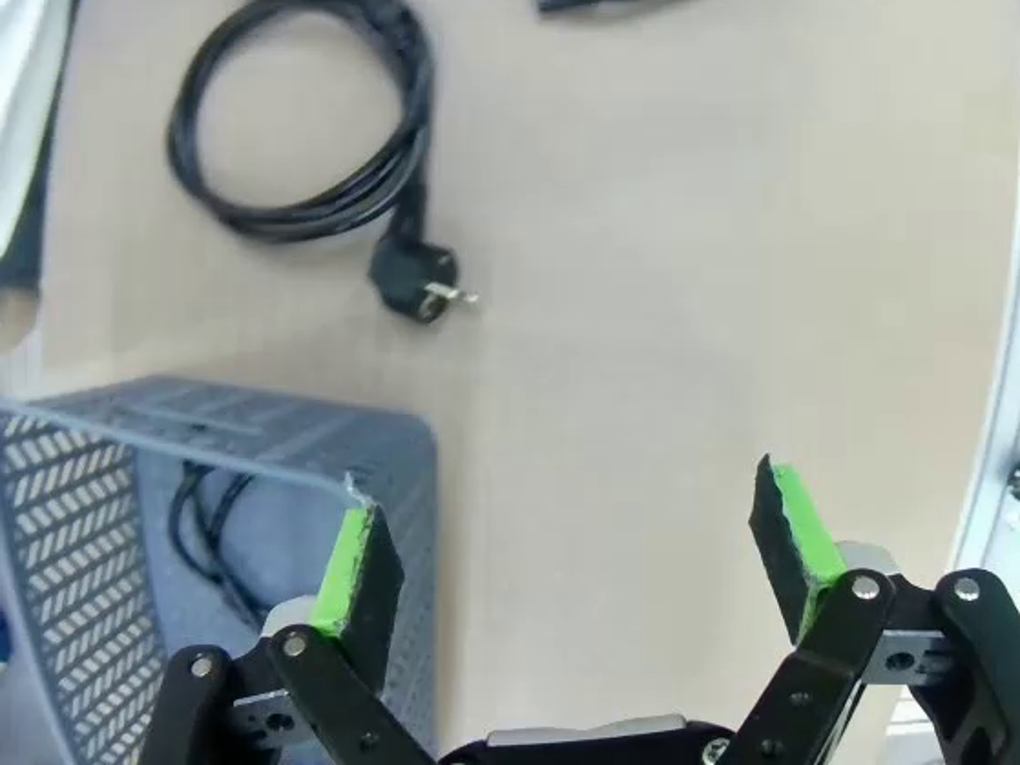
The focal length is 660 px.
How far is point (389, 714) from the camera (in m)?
0.077
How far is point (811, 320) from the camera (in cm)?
32.4
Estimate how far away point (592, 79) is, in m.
0.312
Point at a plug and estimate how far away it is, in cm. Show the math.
Position in the image: (411, 272)
Opposite edges: (394, 235), (439, 316)
Span in pixels = sqrt((439 - 394)^2 + (316 - 235)^2) = 93 px
Physical span: about 4.5 cm
Depth = focal length * physical span / span in pixels = 660 * 4.5 / 93 = 31.9 cm
